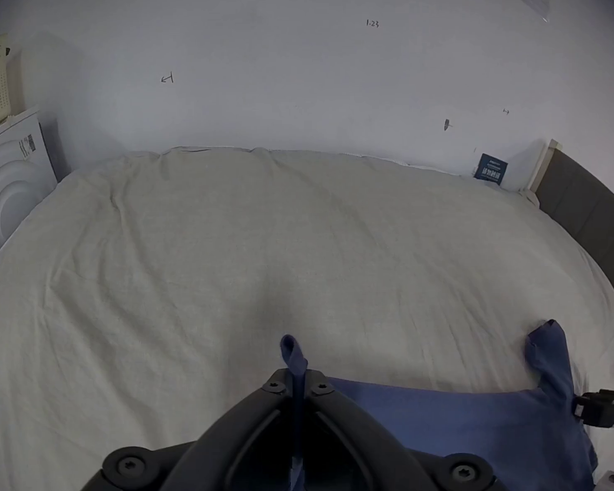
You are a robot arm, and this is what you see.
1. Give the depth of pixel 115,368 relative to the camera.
About 181 millimeters.
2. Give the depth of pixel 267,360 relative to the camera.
About 224 millimeters.
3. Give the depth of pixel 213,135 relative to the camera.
About 734 millimeters.
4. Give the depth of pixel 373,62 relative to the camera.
About 596 millimeters.
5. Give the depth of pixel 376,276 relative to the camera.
About 332 millimeters.
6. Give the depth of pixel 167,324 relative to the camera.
About 236 millimeters.
